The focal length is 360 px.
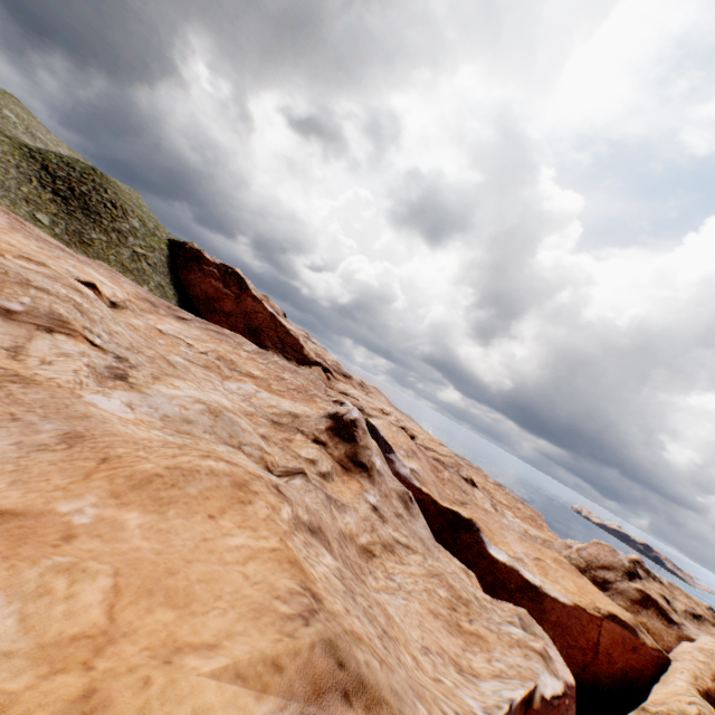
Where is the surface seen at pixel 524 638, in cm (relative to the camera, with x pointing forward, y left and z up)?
(1270, -593, -998)

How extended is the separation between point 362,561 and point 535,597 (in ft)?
57.0

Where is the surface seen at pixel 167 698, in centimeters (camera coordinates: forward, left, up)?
(384, 205, -367)

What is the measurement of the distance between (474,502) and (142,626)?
121 ft

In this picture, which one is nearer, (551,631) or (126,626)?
(126,626)

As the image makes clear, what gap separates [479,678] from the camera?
9398mm

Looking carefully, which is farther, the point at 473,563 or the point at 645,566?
the point at 645,566

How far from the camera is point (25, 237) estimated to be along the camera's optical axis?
2445 cm

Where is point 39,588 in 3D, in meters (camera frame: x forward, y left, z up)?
(4.70, 4.17, -3.03)

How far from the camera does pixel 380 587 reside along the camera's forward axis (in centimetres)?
1202

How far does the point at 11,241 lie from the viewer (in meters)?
22.0

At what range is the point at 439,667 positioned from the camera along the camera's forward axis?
859 cm

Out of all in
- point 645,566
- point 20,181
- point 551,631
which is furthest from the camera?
point 645,566

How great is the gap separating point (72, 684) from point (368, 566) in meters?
10.5

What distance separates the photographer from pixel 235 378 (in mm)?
25062

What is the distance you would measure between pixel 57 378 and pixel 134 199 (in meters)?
48.5

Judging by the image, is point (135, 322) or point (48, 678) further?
point (135, 322)

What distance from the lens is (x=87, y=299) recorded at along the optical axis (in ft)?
50.4

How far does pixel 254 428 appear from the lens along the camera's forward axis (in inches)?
677

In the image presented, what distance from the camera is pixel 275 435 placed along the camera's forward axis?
18.9 meters

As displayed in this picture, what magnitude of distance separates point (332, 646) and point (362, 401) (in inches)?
1840

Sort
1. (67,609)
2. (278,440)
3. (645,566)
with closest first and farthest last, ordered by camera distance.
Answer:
(67,609), (278,440), (645,566)

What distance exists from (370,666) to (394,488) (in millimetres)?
16666
